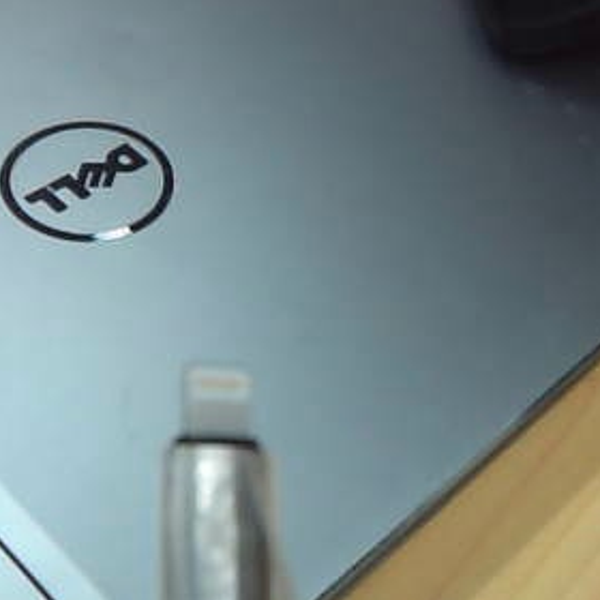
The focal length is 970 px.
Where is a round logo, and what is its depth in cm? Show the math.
Pixel: (82, 181)
Edge pixels: (1, 182), (172, 182)
Apparent size = 172 - 1 = 171 px
Actual size ≈ 4.0 cm
Depth = focal length * actual size / apparent size = 970 * 4.0 / 171 = 22.7 cm
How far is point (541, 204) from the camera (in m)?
0.243
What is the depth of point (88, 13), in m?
0.266
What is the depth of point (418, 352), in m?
0.214
